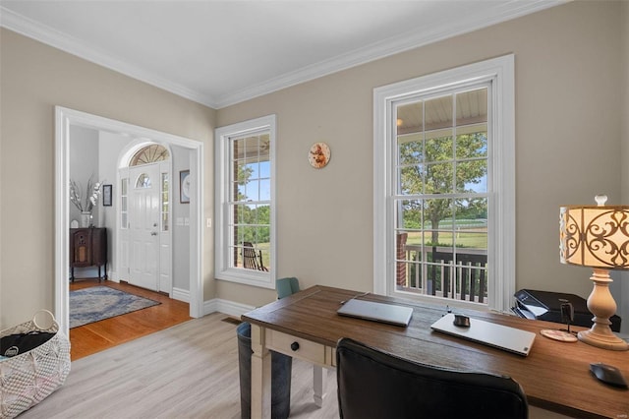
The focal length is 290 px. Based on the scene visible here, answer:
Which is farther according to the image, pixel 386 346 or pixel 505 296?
pixel 505 296

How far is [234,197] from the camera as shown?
147 inches

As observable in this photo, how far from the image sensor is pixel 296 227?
10.1 feet

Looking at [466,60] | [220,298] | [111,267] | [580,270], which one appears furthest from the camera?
[111,267]

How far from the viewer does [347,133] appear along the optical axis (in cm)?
274

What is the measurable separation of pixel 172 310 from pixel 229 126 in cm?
252

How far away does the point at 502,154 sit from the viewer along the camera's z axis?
81.3 inches

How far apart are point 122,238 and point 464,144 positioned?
223 inches

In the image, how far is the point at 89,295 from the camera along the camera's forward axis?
14.4ft

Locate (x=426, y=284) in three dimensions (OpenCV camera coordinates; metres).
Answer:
(0.95, 0.64, 2.44)

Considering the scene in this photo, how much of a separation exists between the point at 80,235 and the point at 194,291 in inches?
126

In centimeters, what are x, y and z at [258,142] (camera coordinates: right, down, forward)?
(-68, -83, 353)

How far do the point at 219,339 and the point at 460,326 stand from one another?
8.18ft

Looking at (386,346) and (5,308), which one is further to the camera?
(5,308)

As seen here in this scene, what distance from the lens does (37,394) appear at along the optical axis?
1909 mm

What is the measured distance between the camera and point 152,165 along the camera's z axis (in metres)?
4.74

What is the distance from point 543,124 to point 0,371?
3.83 meters

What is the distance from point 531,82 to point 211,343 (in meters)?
3.46

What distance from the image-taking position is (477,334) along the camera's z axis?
3.60 feet

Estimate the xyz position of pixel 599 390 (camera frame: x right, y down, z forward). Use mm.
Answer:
(778, 496, 782)

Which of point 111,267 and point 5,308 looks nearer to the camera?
point 5,308

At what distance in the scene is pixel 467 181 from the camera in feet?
7.50

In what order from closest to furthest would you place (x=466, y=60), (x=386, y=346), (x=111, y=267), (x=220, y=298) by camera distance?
1. (x=386, y=346)
2. (x=466, y=60)
3. (x=220, y=298)
4. (x=111, y=267)
